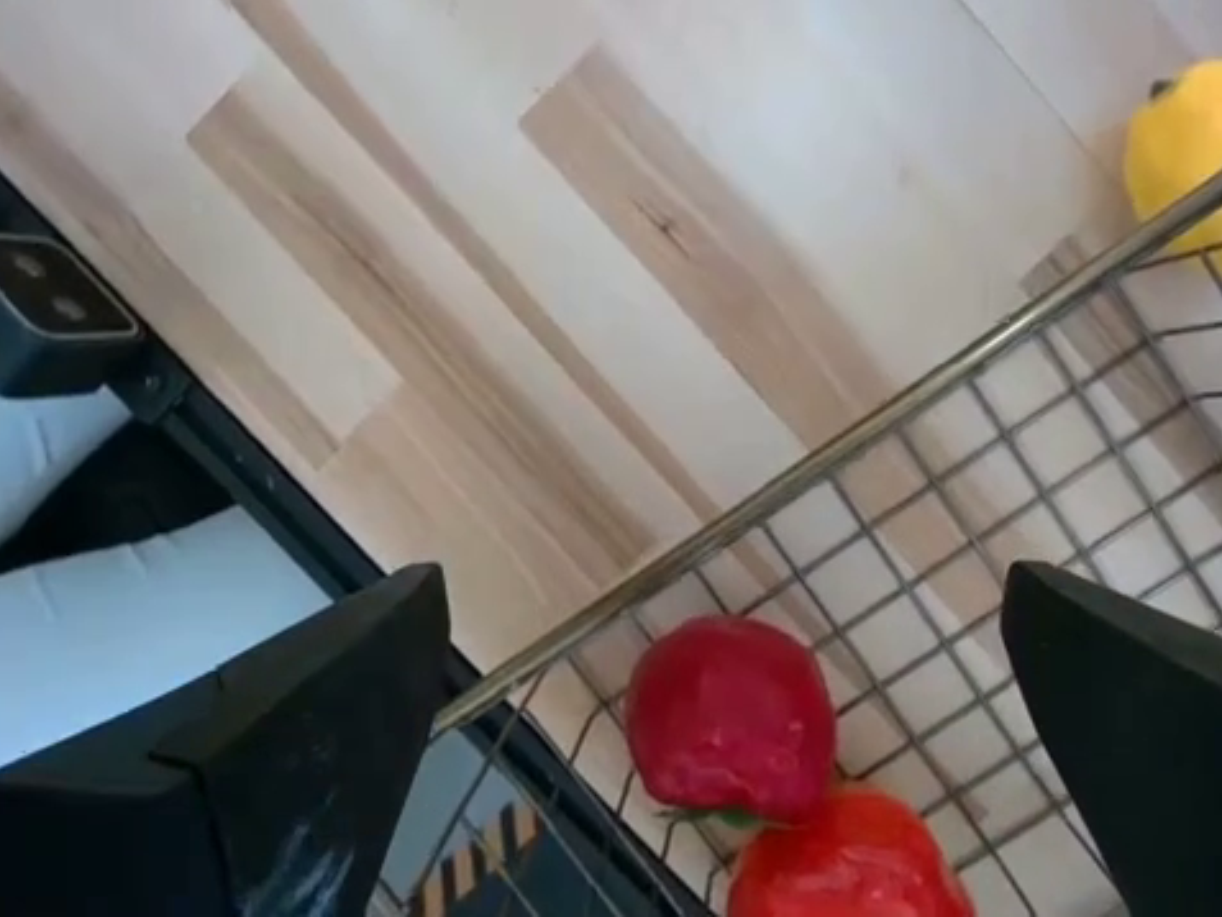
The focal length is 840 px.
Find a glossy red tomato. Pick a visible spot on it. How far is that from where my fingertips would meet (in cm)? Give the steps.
Where the fingertips would meet: at (732, 601), depth: about 10.9 cm
Glossy red tomato: at (854, 864), depth: about 24.5 cm
Ahead = object depth - fingertip depth = 24.5 - 10.9 = 13.6 cm
Right of the fingertips: about 4.9 cm
Down from the fingertips: about 10.1 cm
Distance = sqrt(ahead^2 + right^2 + down^2) = sqrt(13.6^2 + 4.9^2 + 10.1^2) = 17.6 cm
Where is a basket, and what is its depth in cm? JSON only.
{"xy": [1179, 439], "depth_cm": 28.0}
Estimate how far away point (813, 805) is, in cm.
24.0
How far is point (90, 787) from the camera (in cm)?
5.1
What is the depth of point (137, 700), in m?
0.45
